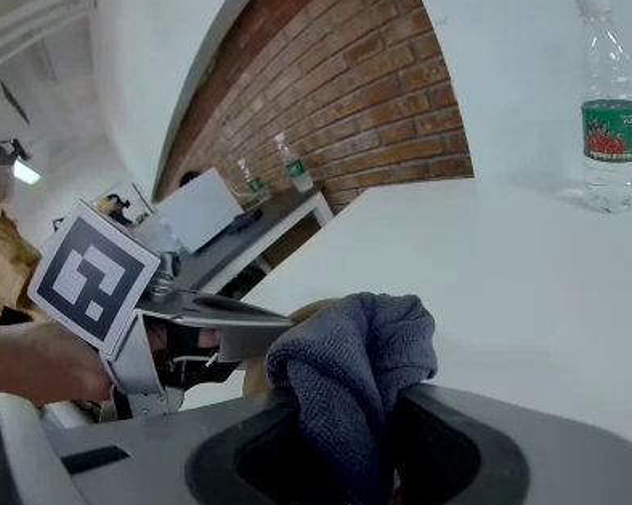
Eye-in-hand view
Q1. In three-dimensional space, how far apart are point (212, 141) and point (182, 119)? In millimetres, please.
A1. Taking depth into account, point (212, 141) and point (182, 119) are 287 millimeters apart.

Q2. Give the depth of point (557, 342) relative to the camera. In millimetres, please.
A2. From where the picture was taken, point (557, 342) is about 110 millimeters away.

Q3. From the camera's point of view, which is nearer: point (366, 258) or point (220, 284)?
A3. Of point (366, 258) and point (220, 284), nearest the camera position is point (366, 258).

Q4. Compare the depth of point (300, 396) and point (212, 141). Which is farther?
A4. Comparing point (212, 141) and point (300, 396), the more distant object is point (212, 141).

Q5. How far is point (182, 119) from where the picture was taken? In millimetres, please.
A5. The depth at point (182, 119) is 1331 millimeters.

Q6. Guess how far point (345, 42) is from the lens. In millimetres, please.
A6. The camera's distance to point (345, 42) comes out to 505 millimeters.

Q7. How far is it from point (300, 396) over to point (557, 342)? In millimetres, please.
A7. A string stretched from point (300, 396) to point (557, 342) would measure 175 millimeters.

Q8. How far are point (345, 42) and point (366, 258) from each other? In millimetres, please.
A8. The straight-line distance between point (345, 42) and point (366, 258) is 579 millimeters.

